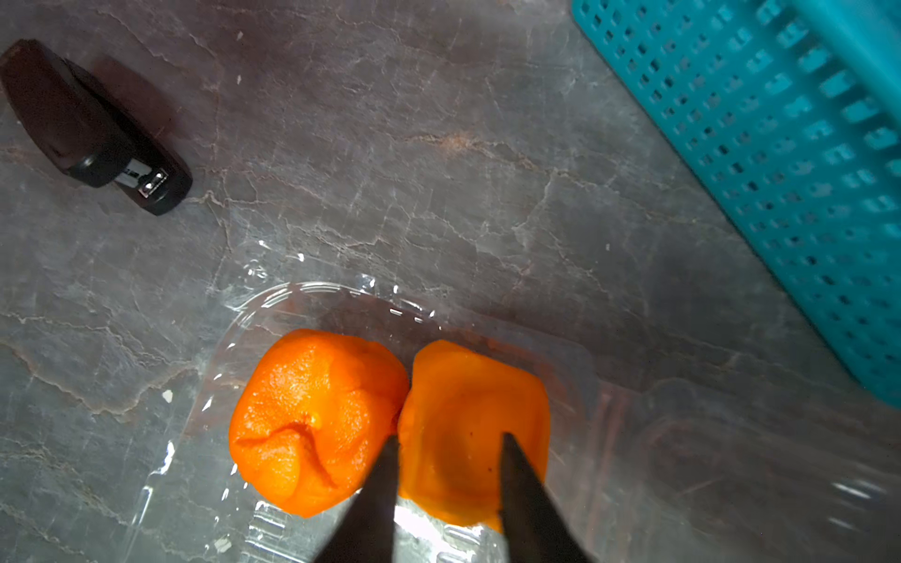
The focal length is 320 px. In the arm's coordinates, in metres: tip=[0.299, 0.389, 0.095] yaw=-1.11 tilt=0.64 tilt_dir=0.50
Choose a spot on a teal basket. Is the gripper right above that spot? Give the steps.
Teal basket: at (783, 96)
Where the gripper would land: (448, 437)
Error right in the picture ≈ 0.125 m
Error up in the picture ≈ 0.118 m
Picture right, in the arm's axes = (cos(yaw), sin(yaw)) = (cos(-1.11), sin(-1.11)) = (0.445, -0.896)
Picture up, in the arm's axes = (-sin(yaw), cos(yaw)) = (0.896, 0.445)
Move = error right * picture right + error up * picture up = 0.125 * (0.445, -0.896) + 0.118 * (0.896, 0.445) = (0.161, -0.059) m
Goal = tip + move = (0.299, 0.389) + (0.161, -0.059) = (0.460, 0.330) m
Distance to move = sqrt(0.161^2 + (-0.059)^2) = 0.171 m
Lined up (within 0.02 m)? 0.171 >= 0.02, so no
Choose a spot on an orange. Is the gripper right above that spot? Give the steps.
Orange: at (473, 399)
Where the gripper would land: (448, 437)
Error right in the picture ≈ 0.009 m
Error up in the picture ≈ 0.011 m
Picture right, in the arm's axes = (cos(yaw), sin(yaw)) = (cos(-1.11), sin(-1.11)) = (0.445, -0.896)
Picture up, in the arm's axes = (-sin(yaw), cos(yaw)) = (0.896, 0.445)
Move = error right * picture right + error up * picture up = 0.009 * (0.445, -0.896) + 0.011 * (0.896, 0.445) = (0.014, -0.003) m
Goal = tip + move = (0.299, 0.389) + (0.014, -0.003) = (0.313, 0.386) m
Distance to move = sqrt(0.014^2 + (-0.003)^2) = 0.014 m
Lined up (within 0.02 m)? 0.014 < 0.02, so yes
